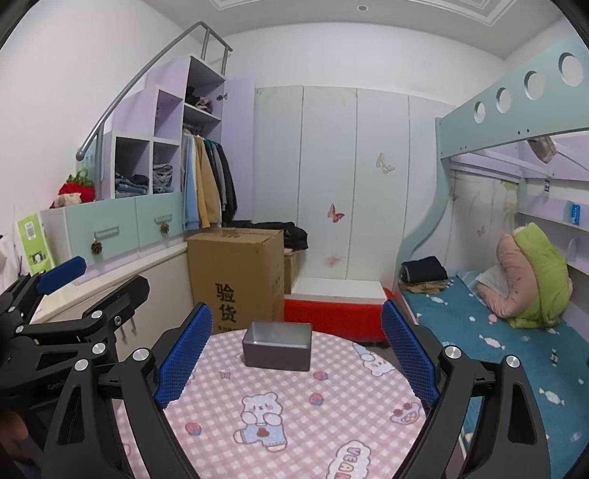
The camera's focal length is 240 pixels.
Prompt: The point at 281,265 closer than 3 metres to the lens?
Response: yes

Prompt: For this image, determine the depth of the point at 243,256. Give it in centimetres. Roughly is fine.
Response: The depth is 108 centimetres.

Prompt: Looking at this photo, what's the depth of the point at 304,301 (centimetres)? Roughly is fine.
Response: Roughly 151 centimetres from the viewpoint.

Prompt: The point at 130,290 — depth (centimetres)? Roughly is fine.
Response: Its depth is about 12 centimetres.

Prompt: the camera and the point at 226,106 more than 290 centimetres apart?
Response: no

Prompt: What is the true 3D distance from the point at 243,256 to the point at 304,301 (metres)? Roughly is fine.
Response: About 0.61 metres apart.

